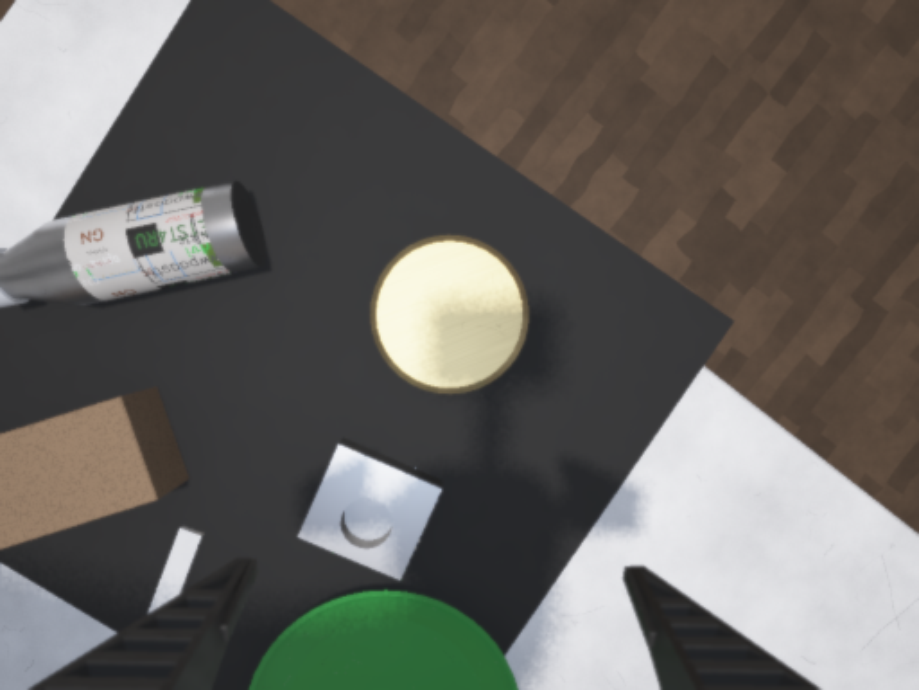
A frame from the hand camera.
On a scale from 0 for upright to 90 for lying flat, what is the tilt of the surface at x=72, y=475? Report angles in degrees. about 90 degrees
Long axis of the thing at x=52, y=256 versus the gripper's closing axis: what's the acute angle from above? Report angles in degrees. about 14 degrees
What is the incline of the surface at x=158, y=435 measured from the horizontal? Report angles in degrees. about 90 degrees
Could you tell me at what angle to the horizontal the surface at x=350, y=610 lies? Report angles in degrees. about 27 degrees
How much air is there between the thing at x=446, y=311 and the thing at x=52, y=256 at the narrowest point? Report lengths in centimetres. about 6 cm
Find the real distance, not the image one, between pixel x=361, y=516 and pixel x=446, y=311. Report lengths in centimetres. about 14 cm
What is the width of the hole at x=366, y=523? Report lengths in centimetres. about 3 cm
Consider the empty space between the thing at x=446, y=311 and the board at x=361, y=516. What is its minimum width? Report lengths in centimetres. about 5 cm
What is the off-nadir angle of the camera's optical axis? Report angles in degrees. about 4 degrees
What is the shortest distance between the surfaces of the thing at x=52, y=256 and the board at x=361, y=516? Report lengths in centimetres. about 11 cm
